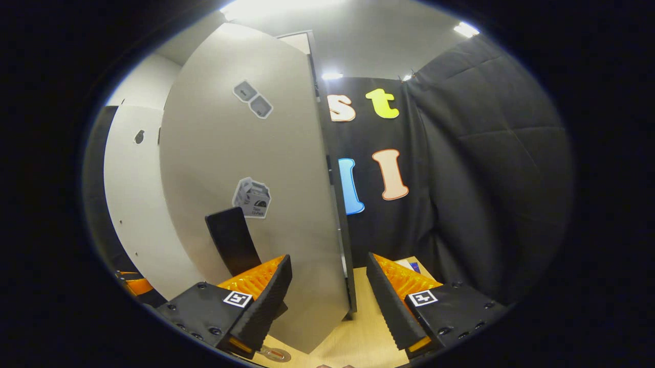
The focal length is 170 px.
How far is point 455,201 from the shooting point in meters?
0.644

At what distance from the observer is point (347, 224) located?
0.303m

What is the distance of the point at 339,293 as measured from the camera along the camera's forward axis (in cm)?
31.5

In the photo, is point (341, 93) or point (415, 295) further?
point (341, 93)

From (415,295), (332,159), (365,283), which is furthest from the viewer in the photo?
(365,283)

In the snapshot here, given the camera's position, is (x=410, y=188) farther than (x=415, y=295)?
Yes

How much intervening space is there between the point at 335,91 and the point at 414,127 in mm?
562

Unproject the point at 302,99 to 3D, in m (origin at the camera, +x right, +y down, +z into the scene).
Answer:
(-0.044, -0.172, 0.240)

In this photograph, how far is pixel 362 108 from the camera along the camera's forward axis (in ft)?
2.821

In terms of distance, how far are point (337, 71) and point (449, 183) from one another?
43.56 inches

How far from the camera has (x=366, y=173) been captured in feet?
2.763

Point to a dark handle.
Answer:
[232, 240]

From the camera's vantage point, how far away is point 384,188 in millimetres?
847

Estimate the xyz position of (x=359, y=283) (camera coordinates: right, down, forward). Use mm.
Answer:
(154, 524, 647)

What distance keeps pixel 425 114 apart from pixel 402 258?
3.381 ft

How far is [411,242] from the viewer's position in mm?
856

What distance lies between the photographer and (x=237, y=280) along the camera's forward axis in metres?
0.084

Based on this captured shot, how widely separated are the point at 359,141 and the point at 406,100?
1.763 ft
